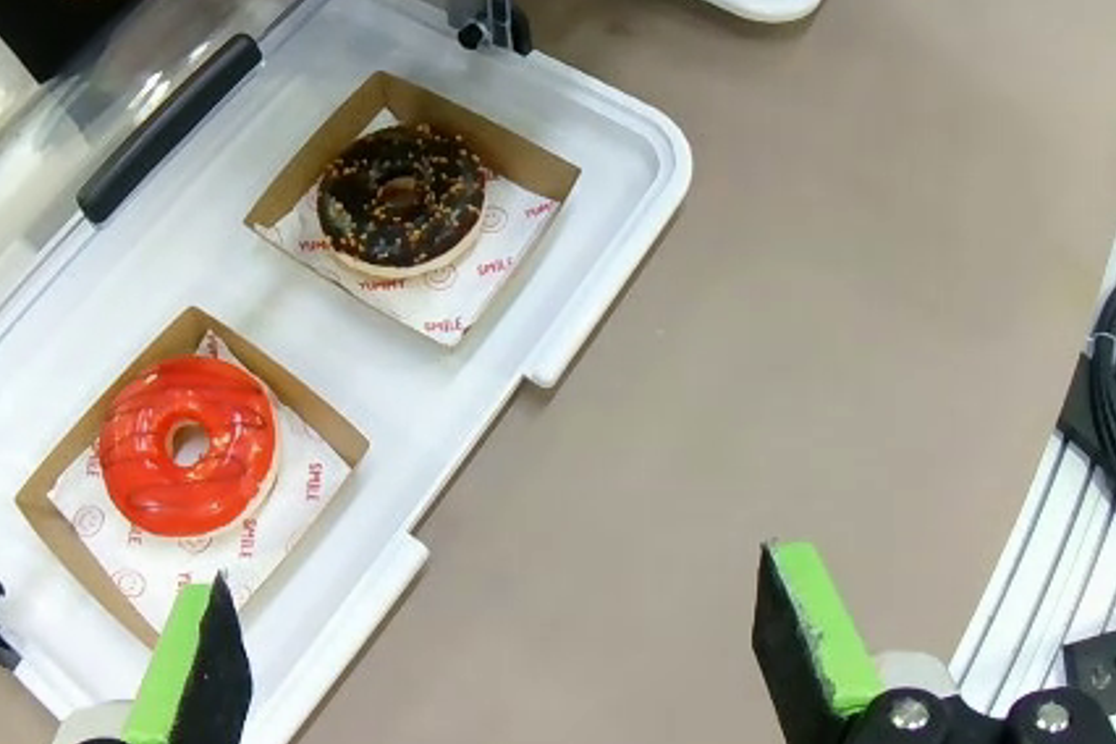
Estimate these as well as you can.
(1) Were the photo printed and hung upside down on a wall, which of the chocolate donut seen at (399, 200) or the red-iced donut seen at (176, 501) would be seen nearer the ceiling?
Solution: The red-iced donut.
(2) Would a rightward swipe starting at the chocolate donut seen at (399, 200), as seen by the camera, head toward the red-iced donut seen at (176, 501)?
Solution: No.
(3) Placing a thin print of this photo face up on a lightbox and looking down, which side would the red-iced donut seen at (176, 501) appear on: right or left?
Solution: Left.
